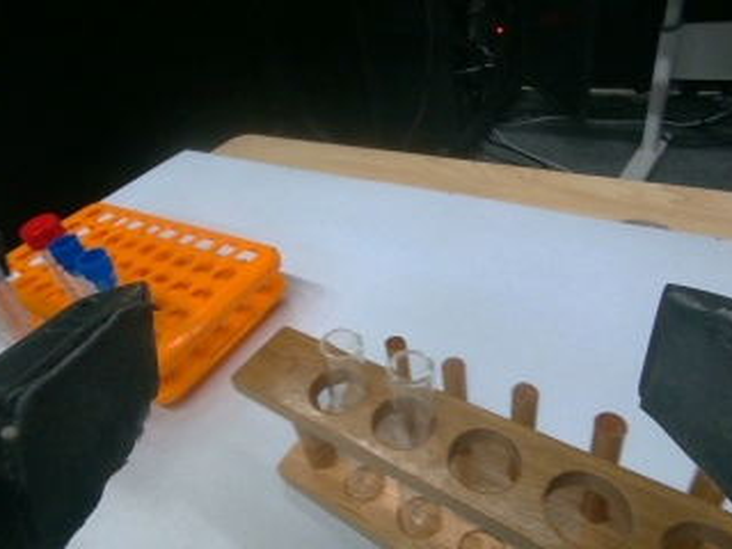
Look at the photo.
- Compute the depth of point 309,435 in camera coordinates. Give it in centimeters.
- Around 22.5 cm.
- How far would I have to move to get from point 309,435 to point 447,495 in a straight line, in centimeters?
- roughly 8.8 cm
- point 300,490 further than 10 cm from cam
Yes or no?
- yes
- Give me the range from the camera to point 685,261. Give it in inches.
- The camera is 13.1 in from point 685,261.
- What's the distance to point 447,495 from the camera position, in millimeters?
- Roughly 152 mm from the viewpoint.
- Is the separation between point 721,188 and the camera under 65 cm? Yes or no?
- no
